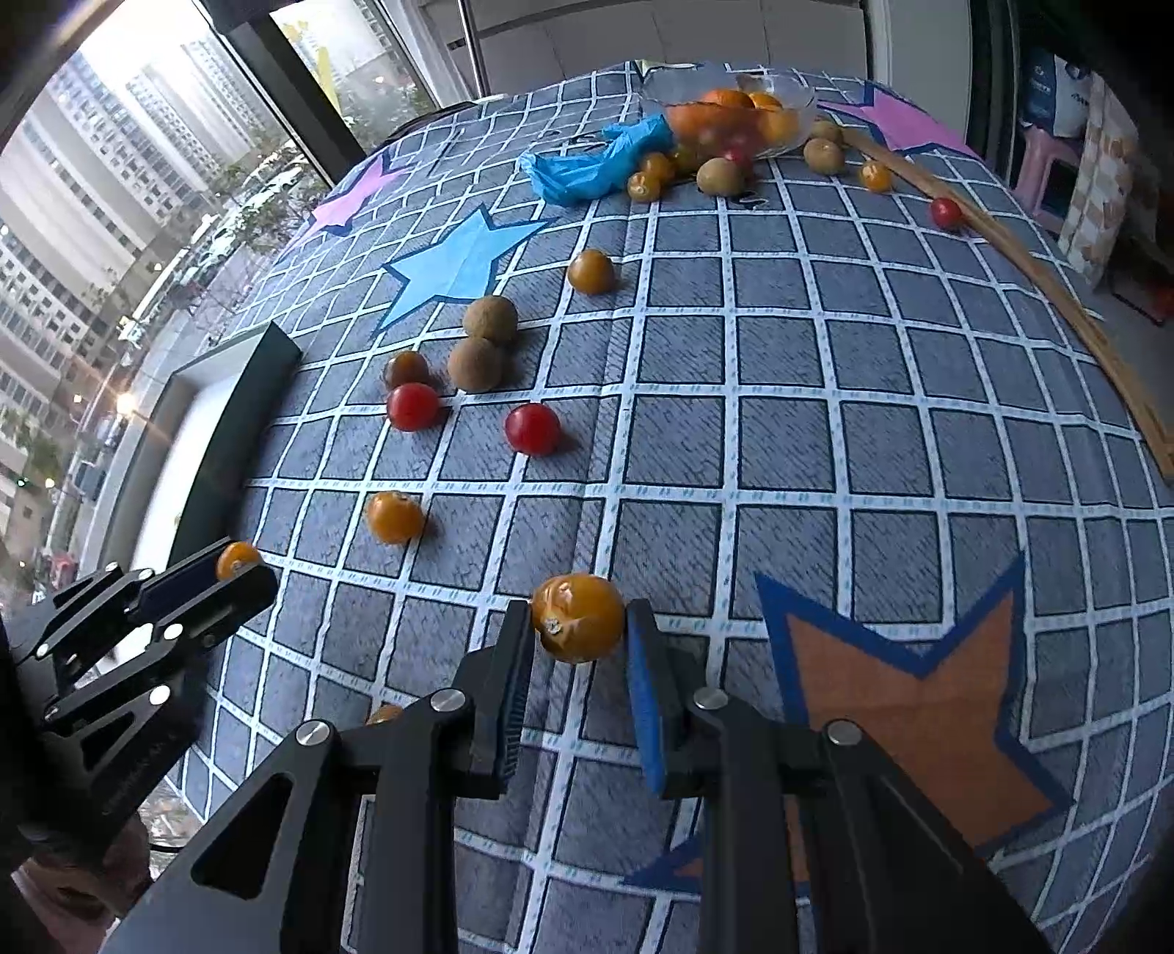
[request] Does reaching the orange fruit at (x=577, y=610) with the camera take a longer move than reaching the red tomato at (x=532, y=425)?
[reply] no
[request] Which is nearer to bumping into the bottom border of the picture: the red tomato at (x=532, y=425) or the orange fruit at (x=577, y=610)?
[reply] the orange fruit
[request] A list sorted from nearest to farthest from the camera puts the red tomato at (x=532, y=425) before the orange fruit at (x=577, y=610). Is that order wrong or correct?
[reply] wrong
